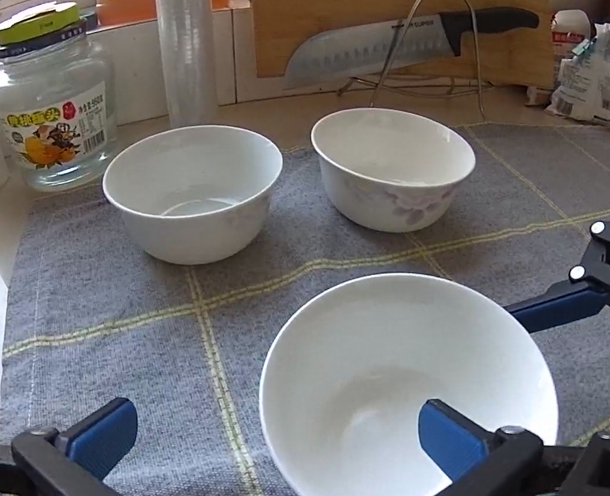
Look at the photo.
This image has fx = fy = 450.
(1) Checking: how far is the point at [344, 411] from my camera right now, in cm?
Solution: About 17.6 cm.
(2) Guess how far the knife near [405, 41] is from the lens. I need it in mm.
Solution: It's about 391 mm away.
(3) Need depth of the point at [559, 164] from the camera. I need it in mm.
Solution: The depth is 407 mm.
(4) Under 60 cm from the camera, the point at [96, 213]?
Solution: yes
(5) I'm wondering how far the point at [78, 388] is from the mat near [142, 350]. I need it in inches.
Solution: Estimated: 1.5 in.
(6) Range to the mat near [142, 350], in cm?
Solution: It's about 21.5 cm away.
